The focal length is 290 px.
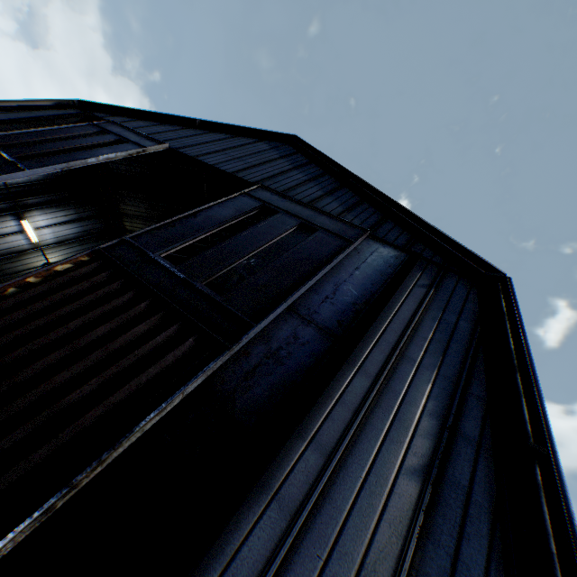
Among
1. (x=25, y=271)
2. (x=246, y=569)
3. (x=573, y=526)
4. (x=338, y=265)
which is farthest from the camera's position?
(x=25, y=271)

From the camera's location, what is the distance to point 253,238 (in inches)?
326

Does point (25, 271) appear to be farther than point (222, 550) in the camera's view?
Yes

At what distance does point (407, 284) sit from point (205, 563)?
6895mm

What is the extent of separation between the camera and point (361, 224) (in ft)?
32.9

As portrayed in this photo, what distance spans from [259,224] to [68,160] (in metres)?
8.18

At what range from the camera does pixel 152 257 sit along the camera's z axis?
716 cm

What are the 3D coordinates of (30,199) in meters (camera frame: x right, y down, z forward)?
(-16.19, -5.56, 18.08)

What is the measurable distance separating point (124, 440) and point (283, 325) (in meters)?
3.35

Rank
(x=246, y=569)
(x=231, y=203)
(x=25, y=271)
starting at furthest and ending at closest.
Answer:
(x=25, y=271) > (x=231, y=203) > (x=246, y=569)

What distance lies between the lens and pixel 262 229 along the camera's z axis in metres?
8.71

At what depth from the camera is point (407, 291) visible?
752 centimetres

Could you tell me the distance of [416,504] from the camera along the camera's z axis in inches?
159

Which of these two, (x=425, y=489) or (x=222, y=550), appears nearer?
(x=222, y=550)

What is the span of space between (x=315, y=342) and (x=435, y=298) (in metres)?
3.67

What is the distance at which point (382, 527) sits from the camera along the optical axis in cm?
380

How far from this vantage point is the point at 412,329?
6531 mm

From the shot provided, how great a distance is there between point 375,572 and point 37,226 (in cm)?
2479

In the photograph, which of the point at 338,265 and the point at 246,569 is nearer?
the point at 246,569

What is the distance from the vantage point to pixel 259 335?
590cm

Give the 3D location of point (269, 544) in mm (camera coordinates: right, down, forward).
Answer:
(-239, 3159, 3553)

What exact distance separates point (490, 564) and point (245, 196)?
1032cm

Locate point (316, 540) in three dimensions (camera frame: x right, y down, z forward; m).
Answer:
(0.36, 3.17, 3.63)
